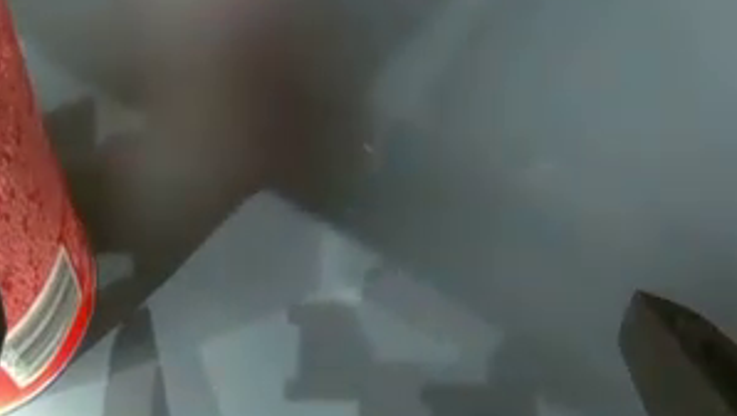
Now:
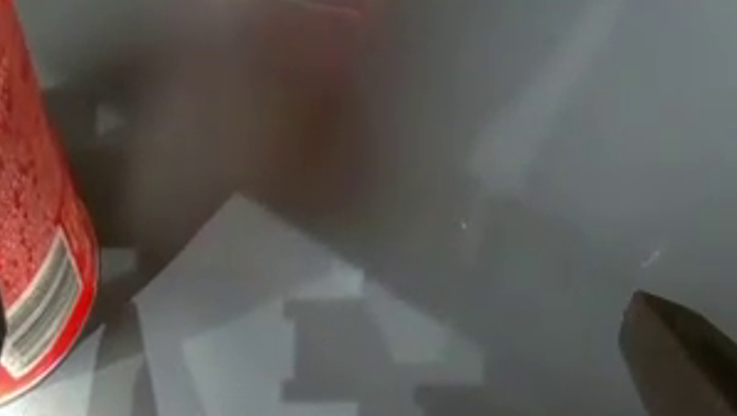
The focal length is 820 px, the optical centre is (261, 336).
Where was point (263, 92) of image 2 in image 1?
[183, 33]
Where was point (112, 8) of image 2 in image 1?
out of view
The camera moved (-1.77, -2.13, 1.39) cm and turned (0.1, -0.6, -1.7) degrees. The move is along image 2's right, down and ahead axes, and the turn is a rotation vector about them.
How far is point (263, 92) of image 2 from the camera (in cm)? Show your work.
Match in image 1: (183, 33)
Lens distortion: small
Without the rotation = (183, 33) rotated by (-0.1, 0.6, 1.7) degrees = (201, 33)
Shift in x = 201 − 263 = -62 px
Pixels from centre = 201 − 261 = -60 px
Depth = (focal length × move right − pixels from centre × move ahead) ÷ shift = (820 × (-1.77) − (-60) × 1.39) ÷ (-62) = (-1451.4 − (-83.4)) ÷ (-62) = -1368 ÷ (-62) = 22.1 cm
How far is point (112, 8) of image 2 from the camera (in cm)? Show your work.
Match in image 1: out of view, so can't triangulate
Depth ≈ 22.1 cm
